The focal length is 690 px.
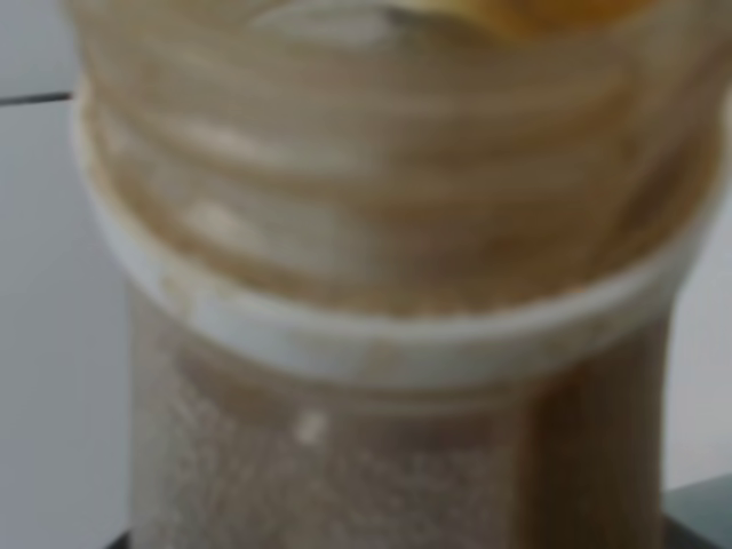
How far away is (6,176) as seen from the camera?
306 millimetres

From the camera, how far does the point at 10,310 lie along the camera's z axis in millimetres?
287

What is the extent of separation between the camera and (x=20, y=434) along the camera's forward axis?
0.28 metres

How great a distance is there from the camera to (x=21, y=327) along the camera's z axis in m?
0.29

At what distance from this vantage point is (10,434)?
27.7 centimetres
